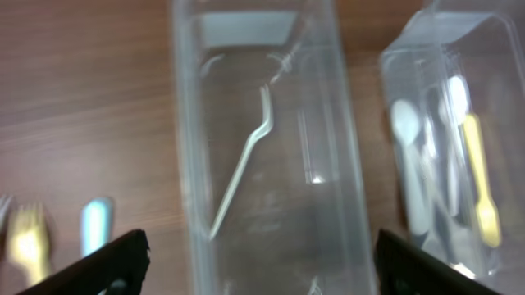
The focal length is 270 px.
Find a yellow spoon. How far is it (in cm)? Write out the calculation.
Location: (486, 206)
Edge pixels: (466, 114), (494, 247)
Apparent size = √((494 − 466)² + (247 − 114)²) = 136 px
Physical size ≈ 16.3 cm
Depth = focal length × physical size / apparent size = 270 × 16.3 / 136 = 32.4 cm
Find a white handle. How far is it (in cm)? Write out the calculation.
Location: (416, 208)
Edge pixels: (408, 146), (420, 234)
Apparent size = √((420 − 408)² + (234 − 146)²) = 89 px
Physical size ≈ 10.2 cm
Depth = focal length × physical size / apparent size = 270 × 10.2 / 89 = 30.9 cm
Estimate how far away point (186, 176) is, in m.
0.283
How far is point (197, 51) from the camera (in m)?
0.301
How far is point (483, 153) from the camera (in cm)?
33.1
